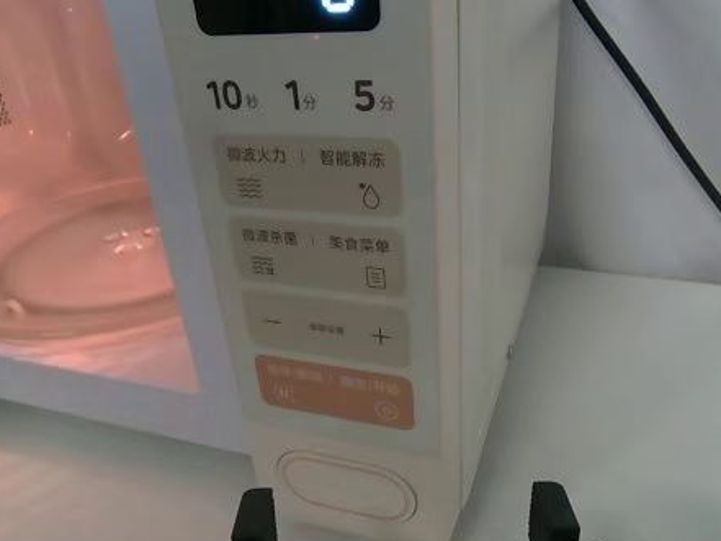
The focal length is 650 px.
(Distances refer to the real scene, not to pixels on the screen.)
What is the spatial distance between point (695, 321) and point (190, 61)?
0.356 meters

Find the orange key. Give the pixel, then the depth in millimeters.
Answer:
(335, 391), 225 millimeters

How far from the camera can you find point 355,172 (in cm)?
18.4

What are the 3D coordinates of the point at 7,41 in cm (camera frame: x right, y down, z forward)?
(-28.0, -18.1, 52.2)

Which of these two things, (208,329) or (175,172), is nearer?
(175,172)

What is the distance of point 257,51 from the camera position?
178 millimetres

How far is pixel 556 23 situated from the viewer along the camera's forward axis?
404mm

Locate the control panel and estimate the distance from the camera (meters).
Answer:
[326,223], 0.195 meters

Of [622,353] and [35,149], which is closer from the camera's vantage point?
[622,353]

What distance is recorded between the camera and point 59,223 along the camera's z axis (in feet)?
1.599

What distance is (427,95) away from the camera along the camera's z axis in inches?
6.56

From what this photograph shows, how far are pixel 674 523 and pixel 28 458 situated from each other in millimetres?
321

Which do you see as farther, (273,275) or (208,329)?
(208,329)

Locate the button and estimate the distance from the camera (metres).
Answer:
(345,489), 0.247 metres

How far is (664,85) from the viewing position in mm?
407

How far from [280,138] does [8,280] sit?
30.6 cm

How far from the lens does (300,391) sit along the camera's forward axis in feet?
0.758

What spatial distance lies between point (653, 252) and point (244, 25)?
0.382 m

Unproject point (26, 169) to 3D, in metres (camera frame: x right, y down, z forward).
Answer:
(-0.279, -0.085, 0.547)

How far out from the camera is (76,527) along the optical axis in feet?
0.968
